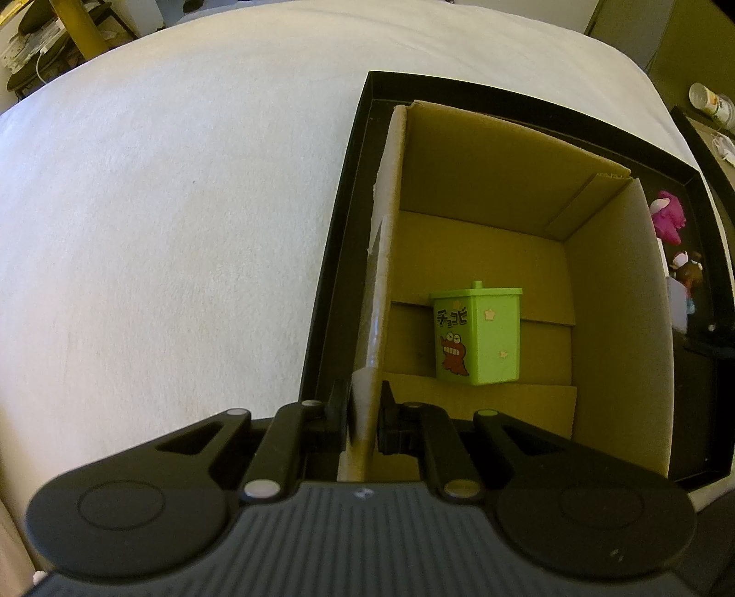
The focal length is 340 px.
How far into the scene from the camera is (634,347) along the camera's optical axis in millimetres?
146

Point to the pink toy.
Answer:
(669, 216)

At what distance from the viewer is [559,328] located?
0.211 m

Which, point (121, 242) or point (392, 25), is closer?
point (121, 242)

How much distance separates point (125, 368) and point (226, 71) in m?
0.331

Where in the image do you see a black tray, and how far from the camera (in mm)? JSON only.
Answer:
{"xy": [331, 276], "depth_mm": 223}

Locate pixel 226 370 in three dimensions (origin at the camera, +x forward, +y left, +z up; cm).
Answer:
(21.5, 9.1, -4.0)

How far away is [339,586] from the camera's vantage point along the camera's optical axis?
1.44 inches

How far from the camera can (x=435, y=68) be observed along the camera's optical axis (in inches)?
11.68

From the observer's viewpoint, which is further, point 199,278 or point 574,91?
point 574,91

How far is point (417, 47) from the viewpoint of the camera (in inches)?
12.08

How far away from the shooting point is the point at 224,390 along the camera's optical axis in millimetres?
211

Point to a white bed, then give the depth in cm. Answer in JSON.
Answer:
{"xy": [161, 230], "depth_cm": 24.5}

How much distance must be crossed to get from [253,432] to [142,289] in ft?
0.683

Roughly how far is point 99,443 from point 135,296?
0.408 ft

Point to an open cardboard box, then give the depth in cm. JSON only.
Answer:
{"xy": [616, 299], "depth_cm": 16.5}

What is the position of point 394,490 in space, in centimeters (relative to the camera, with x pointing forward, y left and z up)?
(5.9, -0.6, -3.4)

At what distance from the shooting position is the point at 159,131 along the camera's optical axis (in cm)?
27.9

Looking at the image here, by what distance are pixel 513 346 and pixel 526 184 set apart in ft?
0.326

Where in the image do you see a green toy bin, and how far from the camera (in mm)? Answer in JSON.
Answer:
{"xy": [478, 340], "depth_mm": 155}

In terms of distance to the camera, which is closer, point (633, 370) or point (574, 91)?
point (633, 370)

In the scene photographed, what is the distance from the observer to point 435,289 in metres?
0.208
